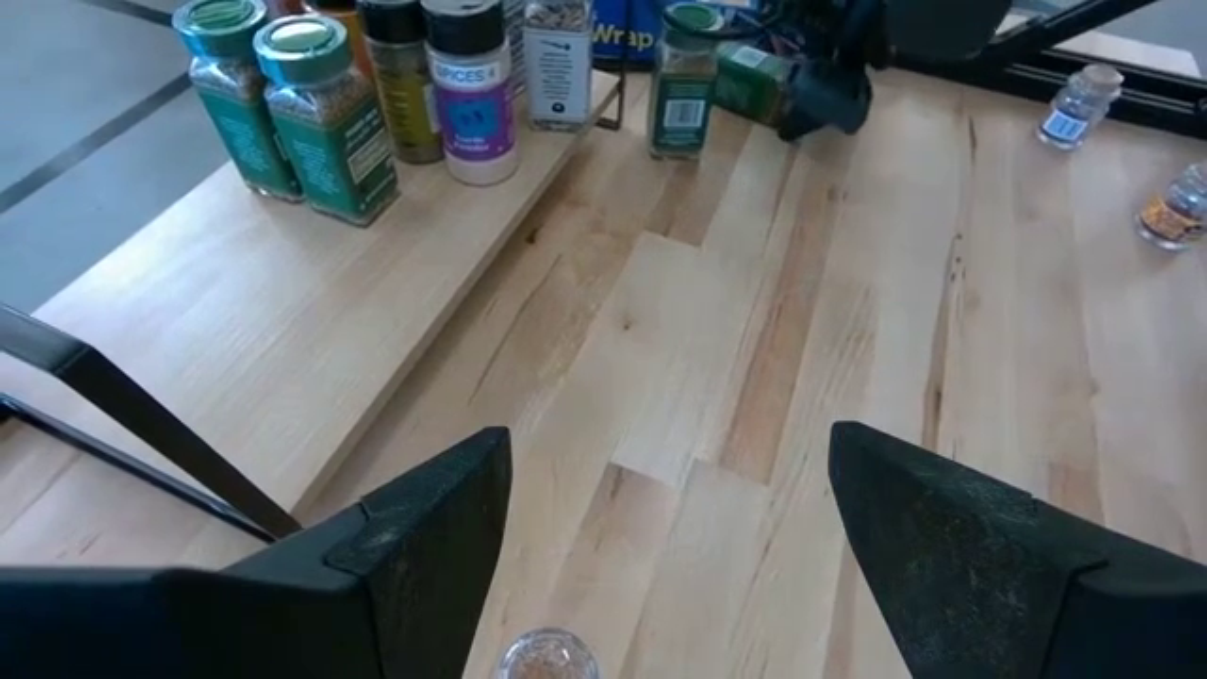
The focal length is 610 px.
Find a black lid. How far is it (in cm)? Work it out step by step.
Position in the image: (466, 31)
Opposite edges: (426, 31), (503, 27)
Size in the image = sqrt((503 - 426)^2 + (31 - 27)^2) = 77 px
Real size: about 4.1 cm
Depth = focal length * real size / size in the image = 610 * 4.1 / 77 = 32.5 cm
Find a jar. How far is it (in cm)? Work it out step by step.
Position in the image: (321, 95)
Opposite edges: (282, 136), (377, 100)
Size in the image = sqrt((377 - 282)^2 + (136 - 100)^2) = 102 px
Real size: about 5.5 cm
Depth = focal length * real size / size in the image = 610 * 5.5 / 102 = 32.9 cm
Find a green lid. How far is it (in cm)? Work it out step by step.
Position in the image: (304, 49)
Opposite edges: (257, 52), (347, 46)
Size in the image = sqrt((347 - 257)^2 + (52 - 46)^2) = 90 px
Real size: about 4.2 cm
Depth = focal length * real size / size in the image = 610 * 4.2 / 90 = 28.5 cm
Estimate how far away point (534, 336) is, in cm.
38.7
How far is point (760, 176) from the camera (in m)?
0.493
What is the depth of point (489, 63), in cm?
34.0
